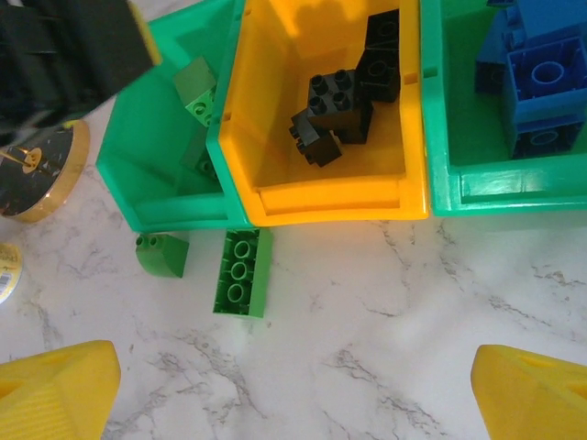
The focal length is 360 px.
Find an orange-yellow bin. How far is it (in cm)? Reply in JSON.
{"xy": [292, 40], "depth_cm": 30.0}
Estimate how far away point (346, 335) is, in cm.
23.4
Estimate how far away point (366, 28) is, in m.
0.288
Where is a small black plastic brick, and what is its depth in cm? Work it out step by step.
Position in the image: (316, 144)
Edges: (298, 114), (328, 163)
Size in the image = sqrt((328 - 298)**2 + (163 - 114)**2) = 57 px
Physical size ~ 4.2 cm
Distance = focal length * physical size / size in the image = 360 * 4.2 / 57 = 26.5 cm
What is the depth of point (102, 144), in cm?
28.6
